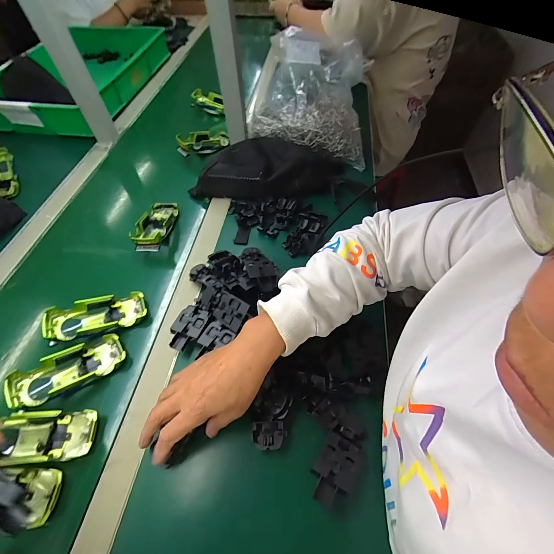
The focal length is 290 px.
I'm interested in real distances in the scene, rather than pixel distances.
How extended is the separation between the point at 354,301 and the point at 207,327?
0.687 ft

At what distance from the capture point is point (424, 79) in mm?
900

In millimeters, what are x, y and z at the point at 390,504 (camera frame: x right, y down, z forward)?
(114, 230, 293)

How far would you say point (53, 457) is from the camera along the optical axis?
34.9cm

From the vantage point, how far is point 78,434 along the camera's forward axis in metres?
0.368

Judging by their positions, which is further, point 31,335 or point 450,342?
point 31,335

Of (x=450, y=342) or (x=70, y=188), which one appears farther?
(x=70, y=188)

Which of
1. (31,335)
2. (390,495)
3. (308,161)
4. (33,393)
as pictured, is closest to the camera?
(390,495)

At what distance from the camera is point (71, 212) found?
616 mm

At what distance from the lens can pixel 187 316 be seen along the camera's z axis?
432 mm

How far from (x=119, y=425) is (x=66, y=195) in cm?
51.8

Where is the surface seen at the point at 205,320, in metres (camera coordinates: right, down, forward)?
(-0.105, 0.064, 0.425)

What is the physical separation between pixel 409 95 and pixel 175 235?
865 millimetres

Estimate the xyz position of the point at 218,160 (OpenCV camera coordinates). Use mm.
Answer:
(-116, -229, 572)

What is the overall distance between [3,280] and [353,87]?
84.2 centimetres

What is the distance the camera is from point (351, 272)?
33.4 cm

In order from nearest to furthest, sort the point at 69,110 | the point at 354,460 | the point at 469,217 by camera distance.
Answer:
1. the point at 469,217
2. the point at 354,460
3. the point at 69,110

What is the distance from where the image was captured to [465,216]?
0.877 feet

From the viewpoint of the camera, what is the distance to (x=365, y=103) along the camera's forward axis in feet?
2.758

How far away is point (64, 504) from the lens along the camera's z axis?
13.19 inches

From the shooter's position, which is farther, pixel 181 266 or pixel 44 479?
pixel 181 266

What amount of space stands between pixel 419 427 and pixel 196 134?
73.3cm

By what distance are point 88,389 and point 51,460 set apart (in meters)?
0.088
